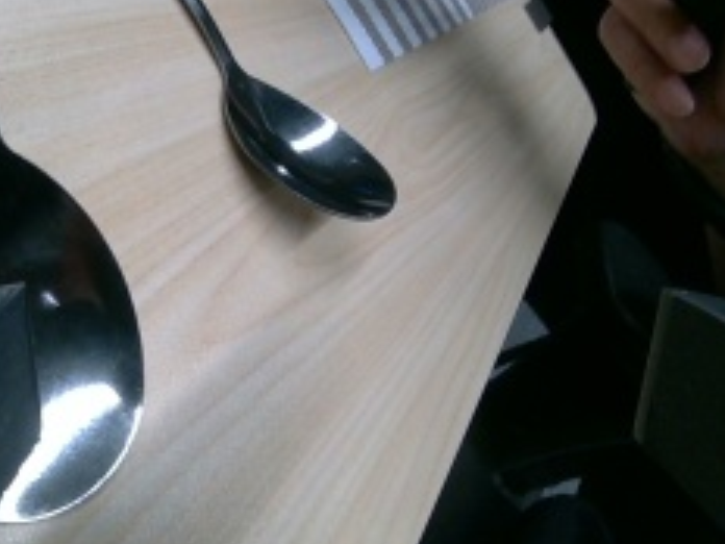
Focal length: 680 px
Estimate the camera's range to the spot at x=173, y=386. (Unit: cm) In this image, the depth of the spot at x=173, y=386 is roughly 12.0 cm.
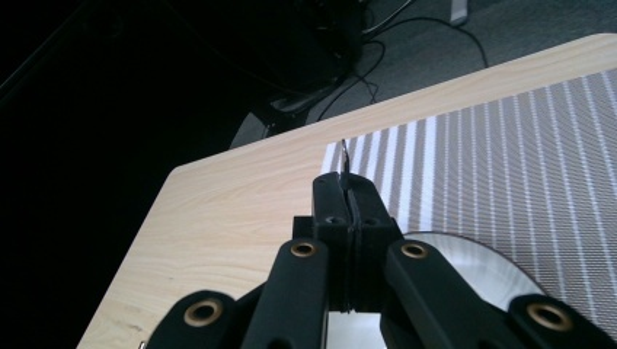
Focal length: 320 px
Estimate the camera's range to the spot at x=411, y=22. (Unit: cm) In this image, the depth of the spot at x=411, y=22 is roughly 168.8 cm.
